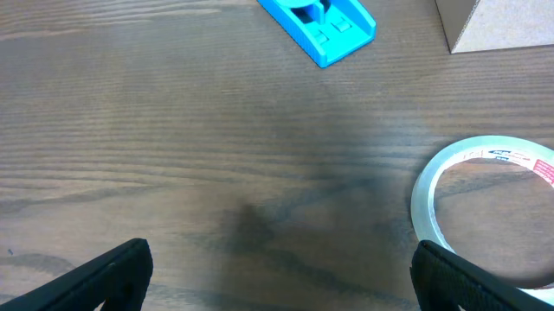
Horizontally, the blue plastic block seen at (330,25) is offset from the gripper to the right.
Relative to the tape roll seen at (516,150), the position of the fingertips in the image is lower.
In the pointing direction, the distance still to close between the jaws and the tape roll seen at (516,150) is 7.7 cm.
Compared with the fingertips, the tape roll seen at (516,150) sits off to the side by 13.9 cm to the right.
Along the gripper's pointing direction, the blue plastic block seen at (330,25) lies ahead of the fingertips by 18.1 cm.
